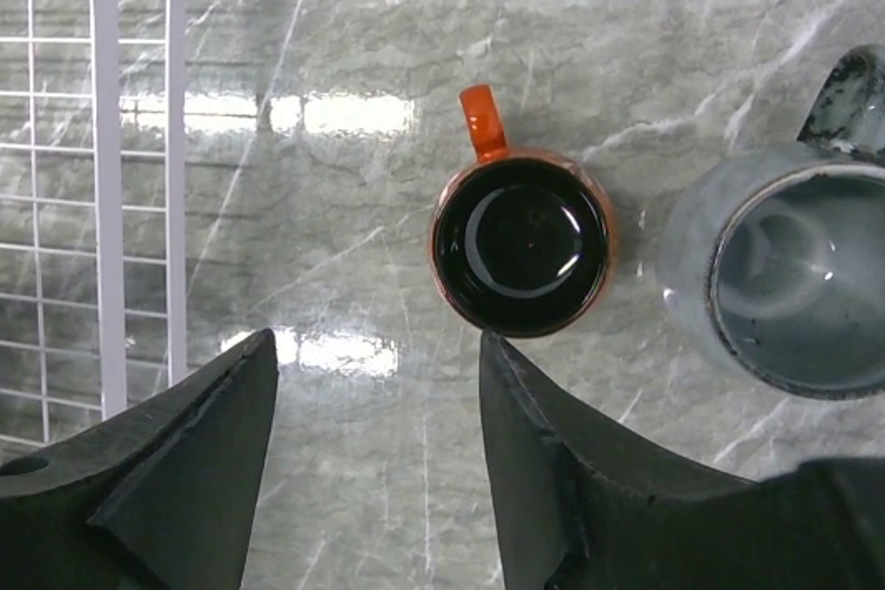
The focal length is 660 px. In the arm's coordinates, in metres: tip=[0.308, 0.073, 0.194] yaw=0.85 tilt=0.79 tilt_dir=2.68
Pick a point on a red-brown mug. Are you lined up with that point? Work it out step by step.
Red-brown mug: at (523, 236)
Spot straight below the gripper: (471, 268)
Offset right in the picture ≈ 0.021 m
Offset up in the picture ≈ 0.013 m
Picture right, in the arm's axes = (cos(yaw), sin(yaw)) = (cos(0.85), sin(0.85)) = (0.660, 0.751)
Picture up, in the arm's axes = (-sin(yaw), cos(yaw)) = (-0.751, 0.660)
Move = offset right × picture right + offset up × picture up = 0.021 × (0.660, 0.751) + 0.013 × (-0.751, 0.660) = (0.004, 0.024) m
Target = tip + move = (0.308, 0.073) + (0.004, 0.024) = (0.312, 0.097) m
Length of the move = √(0.004² + 0.024²) = 0.024 m
Lined up (within 0.02 m)? 0.024 ≥ 0.02, so no
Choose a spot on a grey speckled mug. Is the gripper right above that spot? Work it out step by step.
Grey speckled mug: at (789, 251)
Spot straight below the gripper: (471, 268)
Offset right in the picture ≈ 0.139 m
Offset up in the picture ≈ 0.008 m
Picture right, in the arm's axes = (cos(yaw), sin(yaw)) = (cos(0.85), sin(0.85)) = (0.660, 0.751)
Picture up, in the arm's axes = (-sin(yaw), cos(yaw)) = (-0.751, 0.660)
Move = offset right × picture right + offset up × picture up = 0.139 × (0.660, 0.751) + 0.008 × (-0.751, 0.660) = (0.086, 0.110) m
Target = tip + move = (0.308, 0.073) + (0.086, 0.110) = (0.394, 0.183) m
Length of the move = √(0.086² + 0.110²) = 0.140 m
Lined up (within 0.02 m)? 0.140 ≥ 0.02, so no
